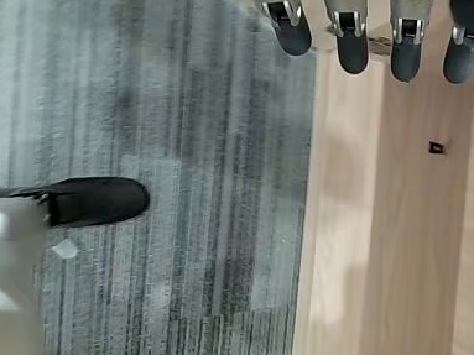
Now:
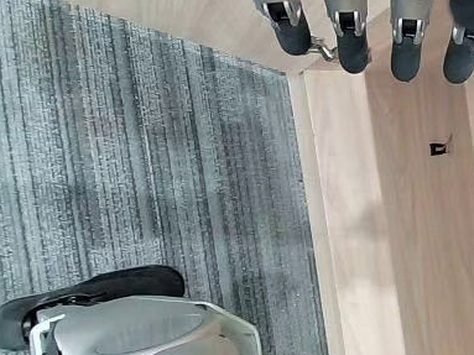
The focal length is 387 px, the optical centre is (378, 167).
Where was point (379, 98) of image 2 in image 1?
[393, 89]
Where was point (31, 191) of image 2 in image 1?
[88, 93]
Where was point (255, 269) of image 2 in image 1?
[252, 208]
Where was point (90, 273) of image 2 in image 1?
[118, 173]
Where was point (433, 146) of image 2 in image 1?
[432, 144]
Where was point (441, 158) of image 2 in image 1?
[437, 157]
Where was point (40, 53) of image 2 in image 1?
out of view
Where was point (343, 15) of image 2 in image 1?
on the gripper
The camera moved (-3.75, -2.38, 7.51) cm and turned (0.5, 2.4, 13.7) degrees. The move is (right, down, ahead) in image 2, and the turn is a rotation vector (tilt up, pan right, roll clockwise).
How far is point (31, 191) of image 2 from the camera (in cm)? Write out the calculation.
Same point in image 1: (88, 93)
Lens distortion: small
Corrected for the turn = (88, 93) rotated by (-0.5, -2.4, -13.7) degrees = (53, 169)
Disparity in x = 53 - 31 = 22 px
Pixels from centre = 53 - 378 = -325 px
Depth = (focal length * move right - pixels from centre * move ahead) / disparity = (387 * (-3.75) - (-325) * 7.51) / 22 = (-1451.25 - (-2440.75)) / 22 = 989.5 / 22 = 45.0 cm
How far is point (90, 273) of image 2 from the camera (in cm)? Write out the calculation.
Same point in image 1: (118, 173)
Lens distortion: small
Corrected for the turn = (118, 173) rotated by (-0.5, -2.4, -13.7) degrees = (103, 242)
Disparity in y = 242 - 273 = -31 px
Pixels from centre = 242 - 167 = 75 px
Depth = (focal length * move down - pixels from centre * move ahead) / disparity = (387 * (-2.38) - 75 * 7.51) / (-31) = (-921.06 - 563.25) / (-31) = -1484.31 / (-31) = 47.9 cm
